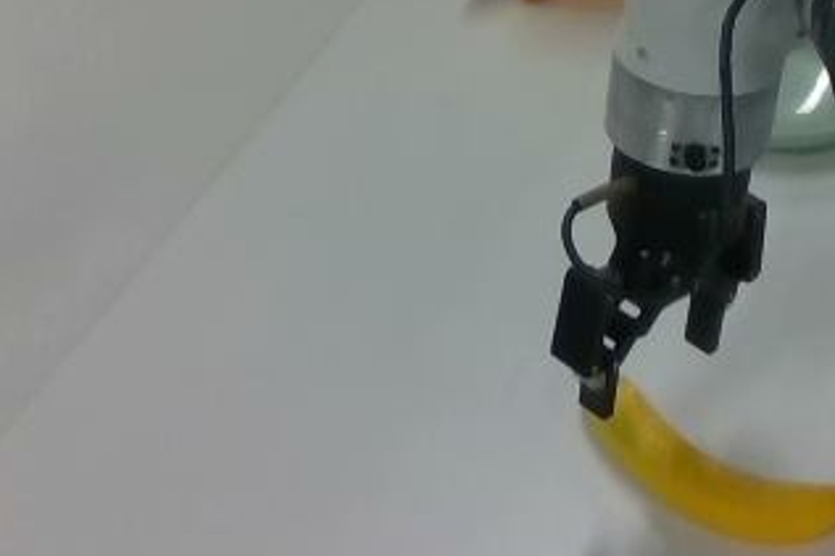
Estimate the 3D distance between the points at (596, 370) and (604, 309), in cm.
4.2
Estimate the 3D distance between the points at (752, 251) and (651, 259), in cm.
9.8
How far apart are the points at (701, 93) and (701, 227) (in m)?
0.085
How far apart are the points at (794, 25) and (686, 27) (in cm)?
6.4
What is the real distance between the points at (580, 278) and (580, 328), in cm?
2.8
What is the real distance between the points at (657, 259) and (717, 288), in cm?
6.7
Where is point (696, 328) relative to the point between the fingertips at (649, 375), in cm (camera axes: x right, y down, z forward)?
3.0, -2.5, 2.0
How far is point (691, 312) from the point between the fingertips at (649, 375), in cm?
4.8
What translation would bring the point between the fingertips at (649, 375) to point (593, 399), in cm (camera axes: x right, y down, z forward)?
-3.5, 0.7, -4.7
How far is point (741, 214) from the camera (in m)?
0.849
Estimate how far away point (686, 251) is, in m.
0.839
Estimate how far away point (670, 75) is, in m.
0.779
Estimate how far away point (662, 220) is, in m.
0.830
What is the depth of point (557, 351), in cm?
86.8
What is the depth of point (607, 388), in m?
0.887
